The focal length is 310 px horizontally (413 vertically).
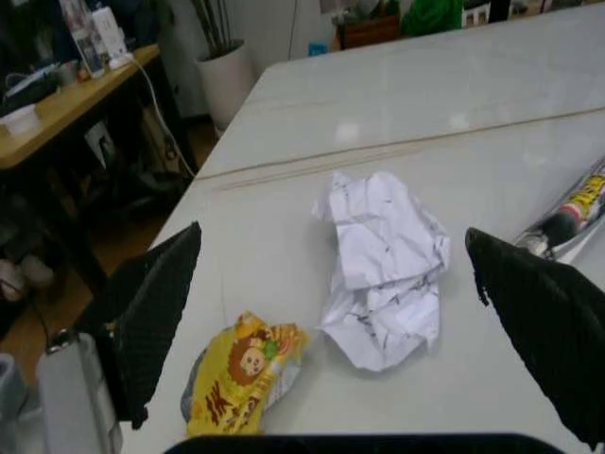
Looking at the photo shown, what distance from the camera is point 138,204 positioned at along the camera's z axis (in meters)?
1.76

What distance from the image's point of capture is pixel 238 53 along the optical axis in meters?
2.10

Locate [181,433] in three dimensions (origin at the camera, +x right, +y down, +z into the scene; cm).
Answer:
(-9.0, 11.7, 22.8)

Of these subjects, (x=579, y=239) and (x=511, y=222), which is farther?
(x=511, y=222)

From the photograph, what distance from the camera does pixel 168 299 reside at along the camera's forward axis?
0.09 metres

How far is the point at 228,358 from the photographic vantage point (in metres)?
0.23

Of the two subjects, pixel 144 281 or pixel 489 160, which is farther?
pixel 489 160

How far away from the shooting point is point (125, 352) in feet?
0.24

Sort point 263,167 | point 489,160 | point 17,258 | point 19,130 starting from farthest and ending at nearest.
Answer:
point 17,258 > point 19,130 > point 263,167 > point 489,160

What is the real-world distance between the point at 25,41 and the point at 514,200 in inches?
91.30

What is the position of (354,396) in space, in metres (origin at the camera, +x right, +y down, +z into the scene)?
(0.039, 0.093, 0.221)

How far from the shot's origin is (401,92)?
0.52 m

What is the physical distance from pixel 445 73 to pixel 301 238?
1.226 ft

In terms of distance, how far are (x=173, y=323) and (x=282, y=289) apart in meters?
0.20

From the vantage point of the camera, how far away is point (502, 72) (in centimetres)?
48.4

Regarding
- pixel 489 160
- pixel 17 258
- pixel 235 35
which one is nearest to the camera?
pixel 489 160

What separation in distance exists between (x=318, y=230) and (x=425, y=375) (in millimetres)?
162

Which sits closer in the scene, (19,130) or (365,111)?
(365,111)

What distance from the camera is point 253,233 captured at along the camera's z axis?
0.36 metres

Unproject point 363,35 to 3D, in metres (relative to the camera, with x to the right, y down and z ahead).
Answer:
(0.392, -0.889, 1.904)

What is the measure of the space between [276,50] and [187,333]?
235.4 cm

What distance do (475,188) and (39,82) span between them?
63.10 inches

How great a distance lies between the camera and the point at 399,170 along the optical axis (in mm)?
378
